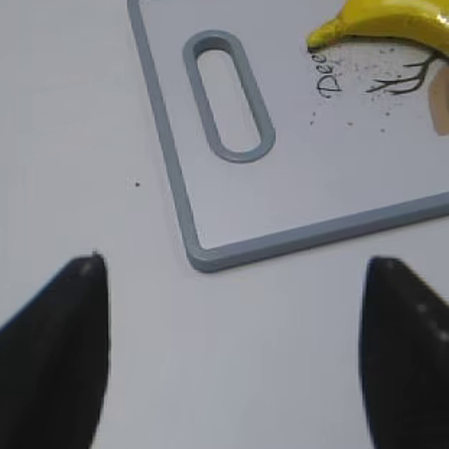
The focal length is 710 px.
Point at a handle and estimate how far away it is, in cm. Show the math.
Location: (210, 41)
Endpoints: (198, 106), (257, 86)
Size in the image = √((257 - 198)² + (106 - 86)²) = 62 px
True size ≈ 3.9 cm
Depth = focal length · true size / size in the image = 710 · 3.9 / 62 = 44.7 cm
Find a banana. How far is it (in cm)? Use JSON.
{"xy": [428, 13], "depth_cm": 44.2}
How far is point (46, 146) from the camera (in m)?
0.44
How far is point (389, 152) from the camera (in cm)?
41.1
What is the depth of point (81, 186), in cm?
41.5
